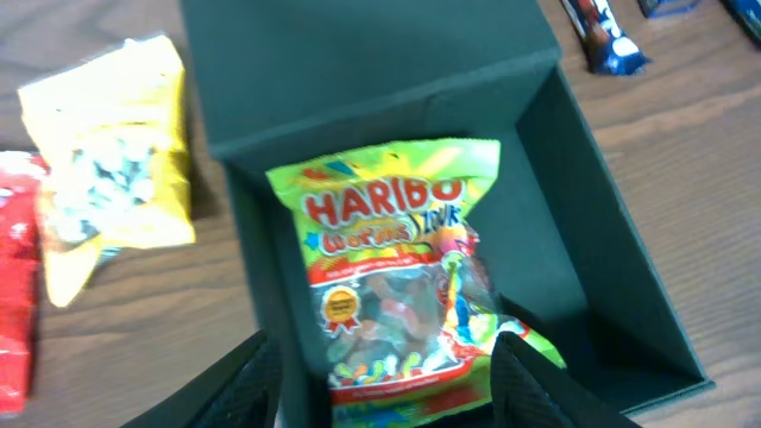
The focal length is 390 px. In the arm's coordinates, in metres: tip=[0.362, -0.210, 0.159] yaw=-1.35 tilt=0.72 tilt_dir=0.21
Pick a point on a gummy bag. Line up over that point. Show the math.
Gummy bag: pixel (392, 285)
Spot straight below the gripper: (378, 331)
Gap right in the picture ≈ 0.008 m
Gap up in the picture ≈ 0.028 m
Picture right, in the arm's axes = (cos(yaw), sin(yaw)) = (cos(-1.35), sin(-1.35)) = (0.219, -0.976)
Picture up, in the arm's axes = (-sin(yaw), cos(yaw)) = (0.976, 0.219)
Move = gap right * picture right + gap up * picture up = 0.008 * (0.219, -0.976) + 0.028 * (0.976, 0.219) = (0.029, -0.002) m
Goal = tip + move = (0.362, -0.210) + (0.029, -0.002) = (0.391, -0.212) m
Length of the move = sqrt(0.029^2 + (-0.002)^2) = 0.029 m
Lined up before the move (within 0.02 m)? 0.029 >= 0.02, so no
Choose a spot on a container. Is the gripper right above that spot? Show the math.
Container: pixel (596, 238)
Spot straight below the gripper: (378, 331)
Gap right in the picture ≈ 0.127 m
Gap up in the picture ≈ 0.054 m
Picture right, in the arm's axes = (cos(yaw), sin(yaw)) = (cos(-1.35), sin(-1.35)) = (0.219, -0.976)
Picture up, in the arm's axes = (-sin(yaw), cos(yaw)) = (0.976, 0.219)
Move = gap right * picture right + gap up * picture up = 0.127 * (0.219, -0.976) + 0.054 * (0.976, 0.219) = (0.081, -0.112) m
Goal = tip + move = (0.362, -0.210) + (0.081, -0.112) = (0.443, -0.322) m
Length of the move = sqrt(0.081^2 + (-0.112)^2) = 0.138 m
Lined up (within 0.02 m)? 0.138 >= 0.02, so no
